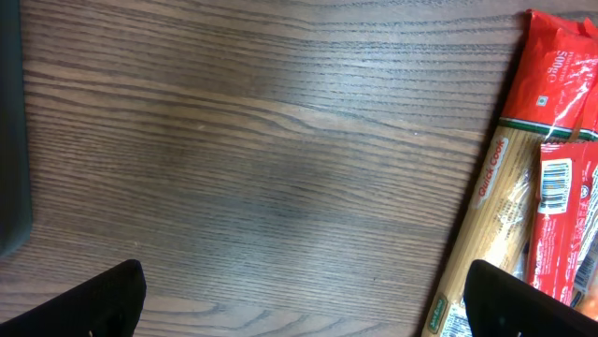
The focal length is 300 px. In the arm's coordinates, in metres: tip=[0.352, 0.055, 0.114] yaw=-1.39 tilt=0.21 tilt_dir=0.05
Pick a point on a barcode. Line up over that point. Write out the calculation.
Barcode: at (555, 183)
Going straight down, the gripper lands at: (294, 174)
Error right in the picture ≈ 0.152 m
Error up in the picture ≈ 0.008 m, after correcting for the viewing angle (in raw pixels, the point is below the landing spot)
Picture right, in the arm's axes = (cos(yaw), sin(yaw)) = (cos(-1.39), sin(-1.39)) = (0.180, -0.984)
Picture up, in the arm's axes = (-sin(yaw), cos(yaw)) = (0.984, 0.180)
Move = error right × picture right + error up × picture up = 0.152 × (0.180, -0.984) + 0.008 × (0.984, 0.180) = (0.035, -0.148) m
Target = tip + move = (0.352, 0.055) + (0.035, -0.148) = (0.387, -0.093) m
Length of the move = √(0.035² + (-0.148)²) = 0.152 m
Lined up before the move (within 0.02 m)? 0.152 ≥ 0.02, so no
